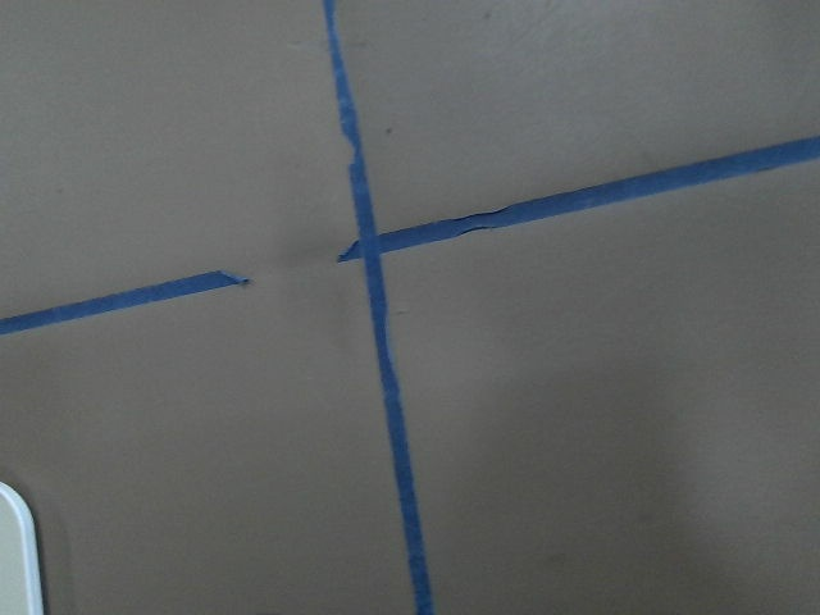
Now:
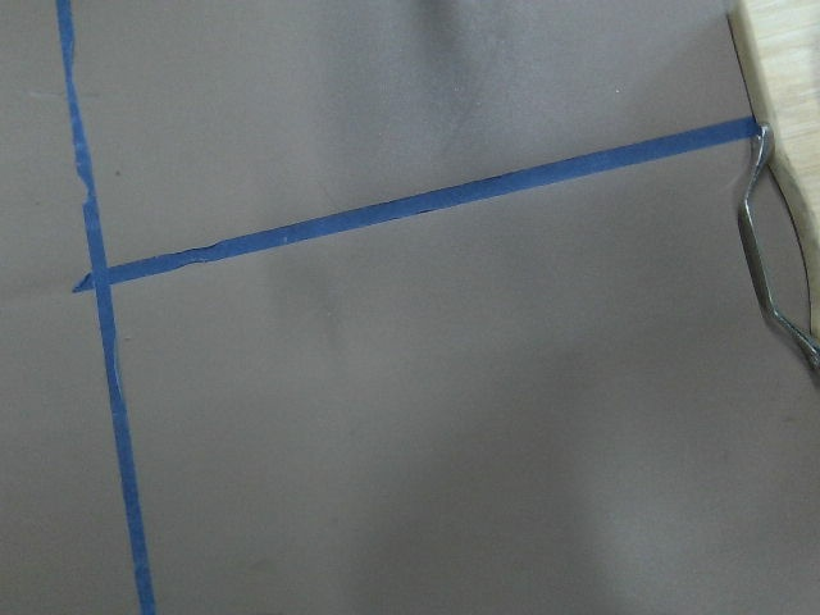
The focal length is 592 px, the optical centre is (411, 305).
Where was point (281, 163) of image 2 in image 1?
[584, 115]
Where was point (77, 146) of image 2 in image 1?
[342, 102]
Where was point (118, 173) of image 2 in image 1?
[389, 131]
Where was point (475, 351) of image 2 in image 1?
out of view
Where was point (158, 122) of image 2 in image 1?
[435, 73]
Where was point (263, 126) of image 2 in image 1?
[562, 73]
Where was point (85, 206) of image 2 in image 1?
[351, 168]
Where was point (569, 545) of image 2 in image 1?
out of view
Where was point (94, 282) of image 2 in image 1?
[362, 250]
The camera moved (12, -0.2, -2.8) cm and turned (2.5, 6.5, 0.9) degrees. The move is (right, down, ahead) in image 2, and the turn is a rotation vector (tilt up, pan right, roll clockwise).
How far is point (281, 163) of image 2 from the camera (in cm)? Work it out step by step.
Match in image 1: (584, 115)
Lens distortion: small
Corrected for the turn = (584, 115) rotated by (-2.5, -6.5, -0.9) degrees = (509, 146)
Disparity in x = 509 − 281 = 228 px
Pixels from centre = 509 − 411 = 98 px
Depth = (focal length × move right − pixels from centre × move ahead) / disparity = (592 × 12 − 98 × (-2.8)) / 228 = (7104 − (-274.4)) / 228 = 7378.4 / 228 = 32.4 cm
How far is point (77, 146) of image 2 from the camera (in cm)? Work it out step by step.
Match in image 1: (342, 102)
Lens distortion: small
Corrected for the turn = (342, 102) rotated by (-2.5, -6.5, -0.9) degrees = (271, 128)
Disparity in x = 271 − 77 = 194 px
Pixels from centre = 271 − 411 = -140 px
Depth = (focal length × move right − pixels from centre × move ahead) / disparity = (592 × 12 − (-140) × (-2.8)) / 194 = (7104 − 392) / 194 = 6712 / 194 = 34.6 cm
